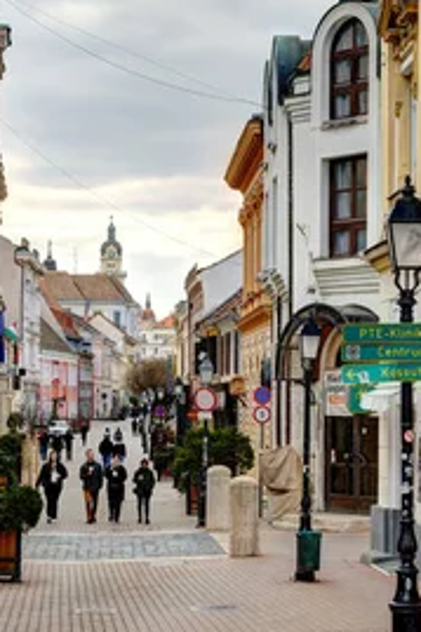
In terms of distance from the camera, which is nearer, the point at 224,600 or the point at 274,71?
the point at 224,600

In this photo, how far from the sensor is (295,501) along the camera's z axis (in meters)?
35.5

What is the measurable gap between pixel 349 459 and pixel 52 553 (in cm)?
1044

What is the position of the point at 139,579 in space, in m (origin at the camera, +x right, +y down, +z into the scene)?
(-0.96, 3.60, 22.19)

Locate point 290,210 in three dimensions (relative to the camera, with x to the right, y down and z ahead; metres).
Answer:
(1.90, -2.51, 38.81)

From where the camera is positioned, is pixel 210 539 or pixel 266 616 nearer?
pixel 266 616

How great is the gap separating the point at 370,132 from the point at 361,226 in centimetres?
231

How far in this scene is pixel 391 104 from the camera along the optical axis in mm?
24105

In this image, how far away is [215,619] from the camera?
1741 centimetres

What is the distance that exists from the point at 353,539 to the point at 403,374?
19140 millimetres

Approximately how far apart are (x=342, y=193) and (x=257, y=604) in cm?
1838

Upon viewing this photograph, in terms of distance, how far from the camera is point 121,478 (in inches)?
1368

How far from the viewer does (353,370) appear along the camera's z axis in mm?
12173

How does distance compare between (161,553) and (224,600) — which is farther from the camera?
(161,553)

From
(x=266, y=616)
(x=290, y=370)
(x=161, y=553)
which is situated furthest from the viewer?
(x=290, y=370)

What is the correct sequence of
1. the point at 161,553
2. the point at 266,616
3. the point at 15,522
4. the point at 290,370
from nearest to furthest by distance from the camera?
the point at 266,616 → the point at 15,522 → the point at 161,553 → the point at 290,370

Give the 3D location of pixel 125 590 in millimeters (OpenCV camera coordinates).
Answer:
(-1071, 3483, 20527)

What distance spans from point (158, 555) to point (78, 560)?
1.57 m

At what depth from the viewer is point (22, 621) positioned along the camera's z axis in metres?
16.8

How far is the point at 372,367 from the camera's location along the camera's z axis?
1211 cm

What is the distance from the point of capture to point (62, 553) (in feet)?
87.1

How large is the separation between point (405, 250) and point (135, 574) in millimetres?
11632

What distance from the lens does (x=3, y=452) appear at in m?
44.6
